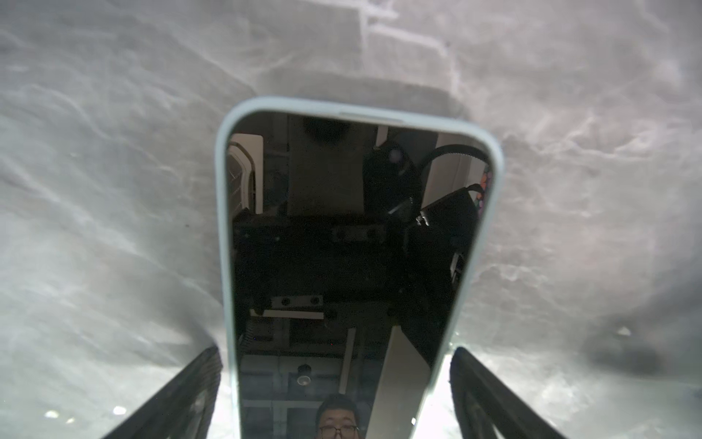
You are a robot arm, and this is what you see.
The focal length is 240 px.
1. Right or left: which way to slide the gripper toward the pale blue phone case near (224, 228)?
Left
